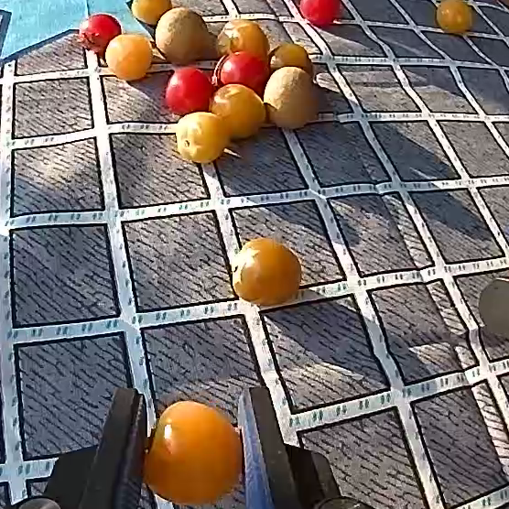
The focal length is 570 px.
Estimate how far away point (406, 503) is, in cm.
14.8
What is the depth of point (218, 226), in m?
0.201
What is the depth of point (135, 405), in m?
0.108
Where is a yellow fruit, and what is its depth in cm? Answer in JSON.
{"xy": [234, 102], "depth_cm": 21.7}
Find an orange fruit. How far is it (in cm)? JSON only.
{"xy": [194, 454], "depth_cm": 10.7}
